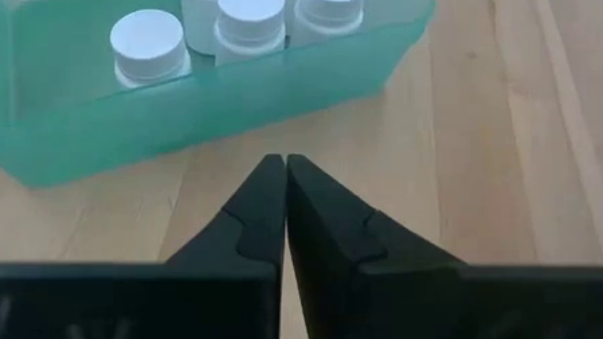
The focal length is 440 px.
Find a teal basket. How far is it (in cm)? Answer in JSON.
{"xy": [28, 132], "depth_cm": 19.6}
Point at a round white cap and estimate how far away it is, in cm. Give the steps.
Pixel: (148, 42)
Edges: (113, 50), (182, 39)
Apparent size = sqrt((182 - 113)**2 + (50 - 39)**2) = 70 px
Physical size ~ 3.3 cm
Distance = focal length * physical size / apparent size = 440 * 3.3 / 70 = 20.7 cm
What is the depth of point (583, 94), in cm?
28.6
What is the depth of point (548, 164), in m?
0.25
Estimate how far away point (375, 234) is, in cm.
6.9
